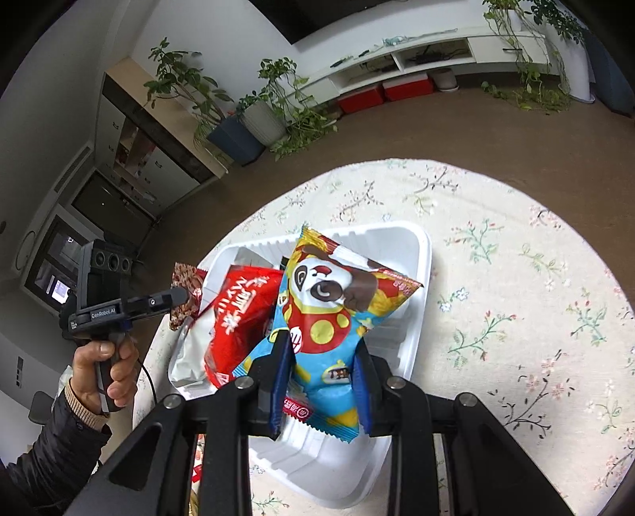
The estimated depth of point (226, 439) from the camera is 50 mm.
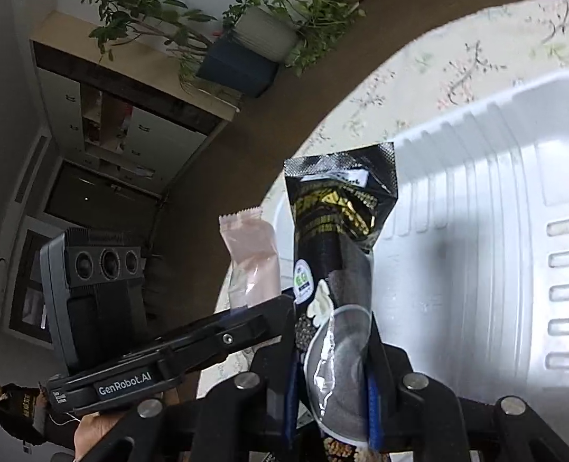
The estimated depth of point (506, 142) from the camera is 143 mm.
